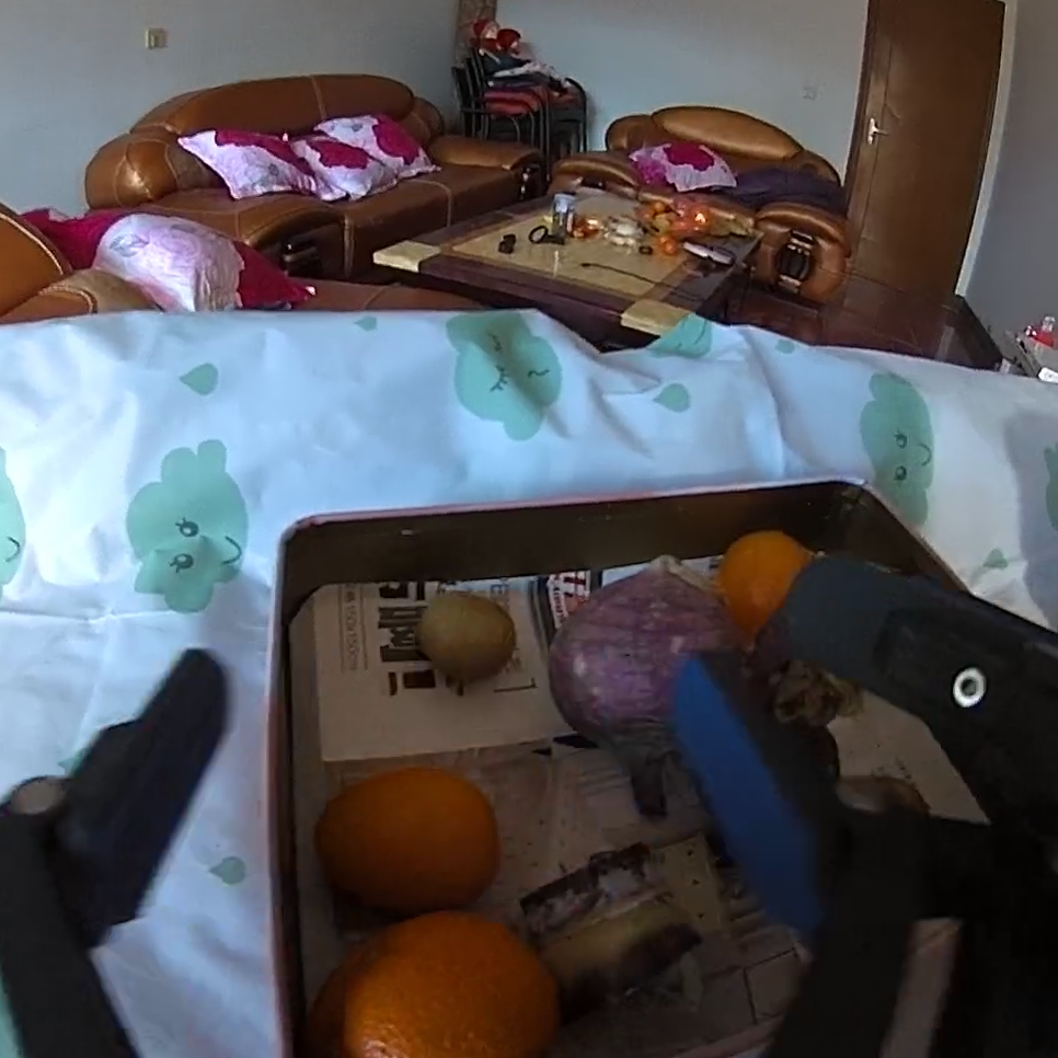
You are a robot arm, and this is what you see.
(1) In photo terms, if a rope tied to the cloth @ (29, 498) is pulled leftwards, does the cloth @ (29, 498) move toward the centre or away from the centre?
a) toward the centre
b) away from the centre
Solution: b
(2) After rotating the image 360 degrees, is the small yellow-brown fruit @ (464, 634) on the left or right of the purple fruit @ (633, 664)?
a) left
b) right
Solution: a
